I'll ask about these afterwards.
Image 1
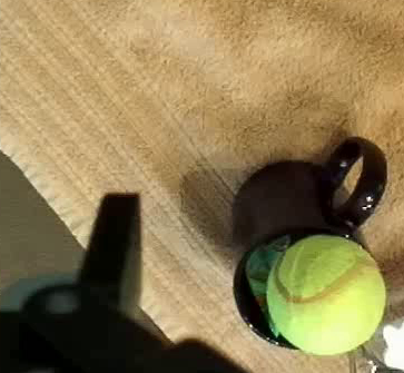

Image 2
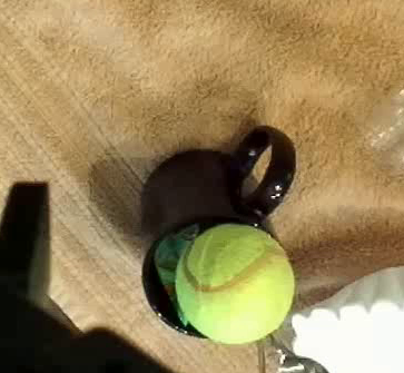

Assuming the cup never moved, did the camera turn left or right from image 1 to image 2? right
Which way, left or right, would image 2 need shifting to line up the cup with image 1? right
